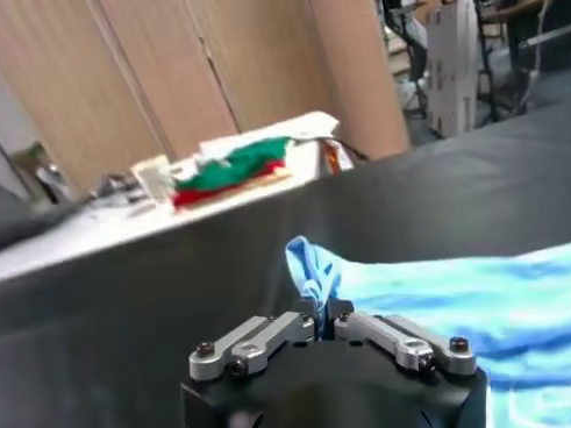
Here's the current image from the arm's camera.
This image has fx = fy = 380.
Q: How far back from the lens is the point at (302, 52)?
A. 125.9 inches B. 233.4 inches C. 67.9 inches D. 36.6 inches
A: C
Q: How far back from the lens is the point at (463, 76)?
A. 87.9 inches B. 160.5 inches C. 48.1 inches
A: A
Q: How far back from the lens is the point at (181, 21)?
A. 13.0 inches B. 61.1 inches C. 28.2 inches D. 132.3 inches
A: B
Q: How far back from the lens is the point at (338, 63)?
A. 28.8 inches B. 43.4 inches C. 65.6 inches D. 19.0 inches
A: C
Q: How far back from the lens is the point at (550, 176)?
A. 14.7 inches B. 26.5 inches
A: A
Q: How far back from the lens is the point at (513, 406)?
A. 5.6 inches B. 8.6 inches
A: B
